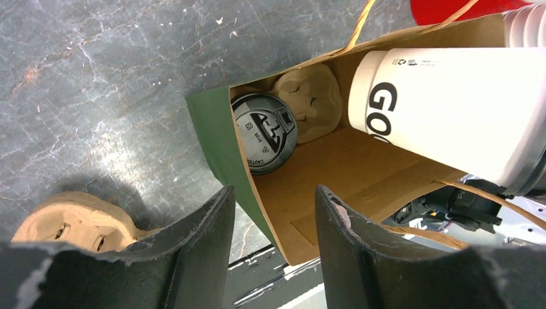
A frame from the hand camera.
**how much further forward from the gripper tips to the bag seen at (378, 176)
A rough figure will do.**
6 centimetres

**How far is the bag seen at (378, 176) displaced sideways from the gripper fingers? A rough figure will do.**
Right by 9 centimetres

